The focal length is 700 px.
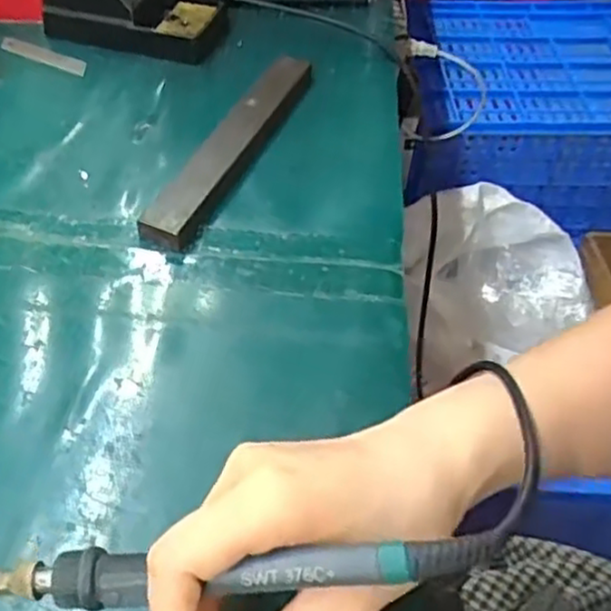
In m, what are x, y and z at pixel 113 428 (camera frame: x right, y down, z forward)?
(-0.096, 0.061, 0.349)

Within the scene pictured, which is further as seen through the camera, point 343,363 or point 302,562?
point 343,363

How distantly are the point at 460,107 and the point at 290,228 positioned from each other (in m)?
0.715

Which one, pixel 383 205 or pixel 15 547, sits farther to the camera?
pixel 383 205

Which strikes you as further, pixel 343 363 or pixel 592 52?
pixel 592 52

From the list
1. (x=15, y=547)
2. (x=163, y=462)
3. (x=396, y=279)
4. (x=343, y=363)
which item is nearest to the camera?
(x=15, y=547)

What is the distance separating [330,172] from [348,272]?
92mm

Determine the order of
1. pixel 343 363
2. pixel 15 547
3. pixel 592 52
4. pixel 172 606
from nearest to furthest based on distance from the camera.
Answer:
pixel 172 606
pixel 15 547
pixel 343 363
pixel 592 52

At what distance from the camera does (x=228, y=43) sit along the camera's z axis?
0.559 meters

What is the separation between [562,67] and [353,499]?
1.075 meters

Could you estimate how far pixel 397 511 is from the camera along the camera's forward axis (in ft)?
0.843

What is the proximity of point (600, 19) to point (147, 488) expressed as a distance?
1239 millimetres

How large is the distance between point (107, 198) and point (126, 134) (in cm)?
6.7

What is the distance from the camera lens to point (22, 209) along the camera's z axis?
1.426 feet

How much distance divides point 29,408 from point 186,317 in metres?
0.096

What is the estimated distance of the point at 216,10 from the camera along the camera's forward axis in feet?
1.817

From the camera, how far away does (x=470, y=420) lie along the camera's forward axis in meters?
0.310

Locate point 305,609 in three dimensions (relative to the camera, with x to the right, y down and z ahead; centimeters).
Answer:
(-0.2, 10.2, 25.4)

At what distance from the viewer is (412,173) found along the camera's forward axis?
1073mm

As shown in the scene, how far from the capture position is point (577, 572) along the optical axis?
42.4 cm

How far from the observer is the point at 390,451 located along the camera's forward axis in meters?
0.284

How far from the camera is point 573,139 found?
41.10 inches

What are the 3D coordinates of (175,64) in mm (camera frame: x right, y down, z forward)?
(-106, -198, 548)
